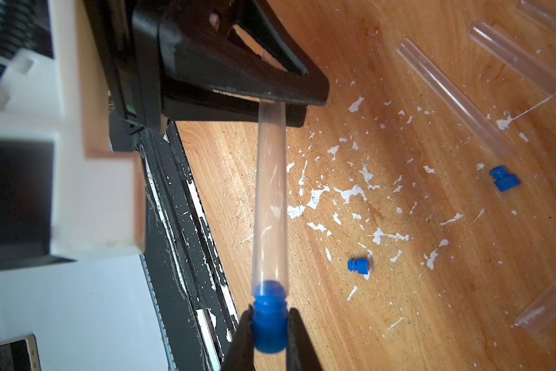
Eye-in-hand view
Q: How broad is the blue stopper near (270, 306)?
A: 13 mm
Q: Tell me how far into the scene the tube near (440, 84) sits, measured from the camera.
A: 238 mm
